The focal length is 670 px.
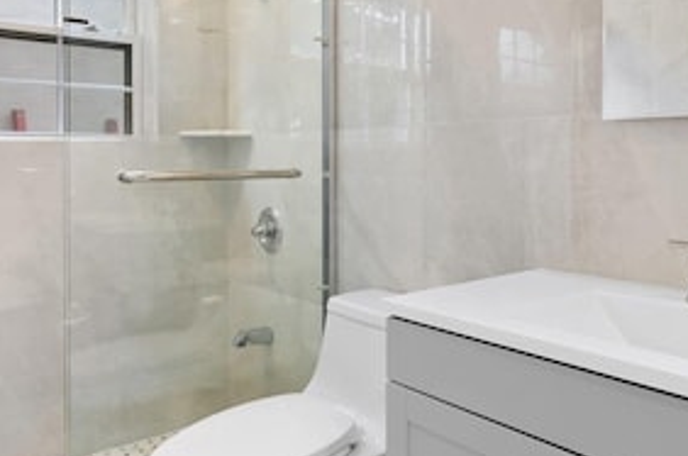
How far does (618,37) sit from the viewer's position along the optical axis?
137cm

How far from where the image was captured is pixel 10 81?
2.35m

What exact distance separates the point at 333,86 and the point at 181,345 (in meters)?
0.98

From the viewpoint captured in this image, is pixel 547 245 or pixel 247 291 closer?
pixel 547 245

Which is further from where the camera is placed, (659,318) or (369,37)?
(369,37)

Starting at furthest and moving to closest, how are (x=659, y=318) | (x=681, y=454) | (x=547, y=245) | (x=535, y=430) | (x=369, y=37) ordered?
(x=369, y=37)
(x=547, y=245)
(x=659, y=318)
(x=535, y=430)
(x=681, y=454)

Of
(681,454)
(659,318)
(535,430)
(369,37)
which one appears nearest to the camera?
(681,454)

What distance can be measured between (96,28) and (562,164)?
1416 mm

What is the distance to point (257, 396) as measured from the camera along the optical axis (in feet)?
7.71

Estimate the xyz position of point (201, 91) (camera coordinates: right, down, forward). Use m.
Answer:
(-0.44, -0.44, 2.13)

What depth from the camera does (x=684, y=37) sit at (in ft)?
4.13

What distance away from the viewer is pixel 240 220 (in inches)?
89.9

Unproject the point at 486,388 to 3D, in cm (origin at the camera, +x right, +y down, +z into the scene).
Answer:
(24, 26, 111)

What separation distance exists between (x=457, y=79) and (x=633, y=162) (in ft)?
1.85

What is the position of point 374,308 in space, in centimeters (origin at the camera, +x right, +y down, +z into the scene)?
(9, 21, 184)

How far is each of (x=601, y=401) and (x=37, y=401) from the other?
2121mm

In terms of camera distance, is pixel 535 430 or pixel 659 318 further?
pixel 659 318

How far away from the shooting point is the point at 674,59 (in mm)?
1275

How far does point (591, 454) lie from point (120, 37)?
1.74 meters

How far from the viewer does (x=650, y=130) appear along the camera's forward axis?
4.45 ft

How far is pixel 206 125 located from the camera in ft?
7.08

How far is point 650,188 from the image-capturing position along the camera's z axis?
53.9 inches

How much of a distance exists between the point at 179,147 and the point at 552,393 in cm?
148
